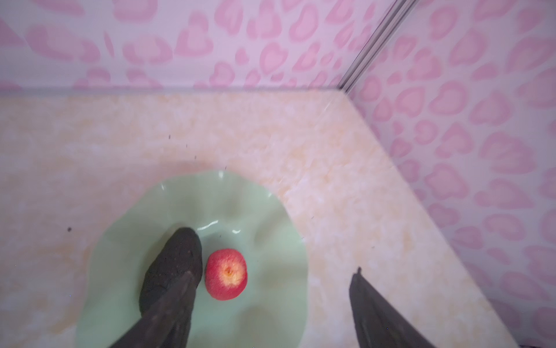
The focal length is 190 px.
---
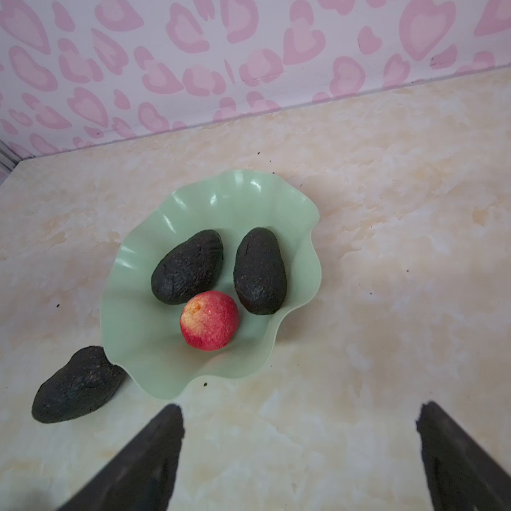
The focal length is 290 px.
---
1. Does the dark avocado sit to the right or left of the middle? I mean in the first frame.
left
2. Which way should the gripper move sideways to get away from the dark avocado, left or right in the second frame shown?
right
